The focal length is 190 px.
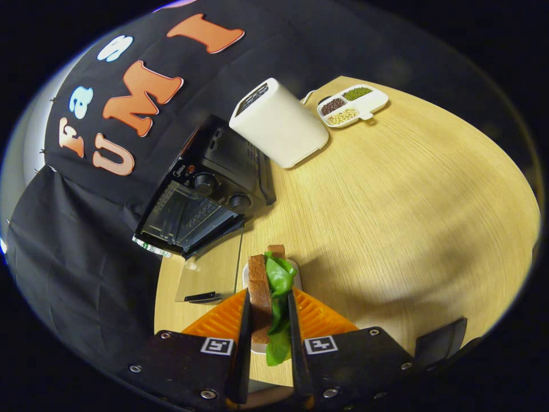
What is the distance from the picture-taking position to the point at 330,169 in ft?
0.934

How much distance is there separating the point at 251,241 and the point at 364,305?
0.766ft

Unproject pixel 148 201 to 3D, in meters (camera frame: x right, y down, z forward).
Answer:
(-0.758, -0.042, 0.946)

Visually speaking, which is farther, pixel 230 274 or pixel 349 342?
pixel 230 274

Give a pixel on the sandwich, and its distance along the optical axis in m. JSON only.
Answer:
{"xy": [265, 292], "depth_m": 0.117}

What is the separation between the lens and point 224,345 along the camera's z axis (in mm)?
59

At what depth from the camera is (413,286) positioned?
0.139m

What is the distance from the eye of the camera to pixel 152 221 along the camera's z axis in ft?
1.237

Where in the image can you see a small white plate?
(297, 279)

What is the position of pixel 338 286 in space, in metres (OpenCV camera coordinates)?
(0.079, 0.111, 0.200)

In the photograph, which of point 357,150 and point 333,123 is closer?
point 357,150

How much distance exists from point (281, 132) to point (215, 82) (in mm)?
441

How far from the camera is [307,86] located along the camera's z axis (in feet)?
1.645

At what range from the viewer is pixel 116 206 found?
889mm

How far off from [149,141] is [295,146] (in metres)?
0.683

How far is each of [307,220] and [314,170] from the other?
9.9cm

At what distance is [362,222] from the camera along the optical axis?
0.215 metres

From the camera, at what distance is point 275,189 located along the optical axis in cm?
35.4

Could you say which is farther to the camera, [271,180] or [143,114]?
[143,114]
